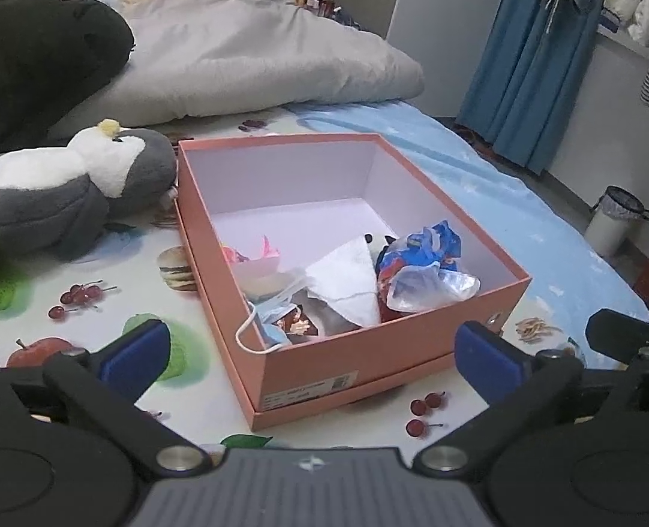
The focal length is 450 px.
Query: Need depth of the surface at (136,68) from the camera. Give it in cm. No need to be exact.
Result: The camera is 68 cm from the surface at (136,68).
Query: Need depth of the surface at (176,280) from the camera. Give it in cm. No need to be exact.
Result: The camera is 52 cm from the surface at (176,280).
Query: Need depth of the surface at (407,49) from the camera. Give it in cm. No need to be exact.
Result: The camera is 203 cm from the surface at (407,49).
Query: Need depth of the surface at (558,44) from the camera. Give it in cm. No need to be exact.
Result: The camera is 189 cm from the surface at (558,44).
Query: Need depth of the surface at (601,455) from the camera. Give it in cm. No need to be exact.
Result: The camera is 6 cm from the surface at (601,455).
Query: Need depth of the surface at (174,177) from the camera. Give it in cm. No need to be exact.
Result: The camera is 58 cm from the surface at (174,177).
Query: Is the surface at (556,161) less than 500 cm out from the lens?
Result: yes
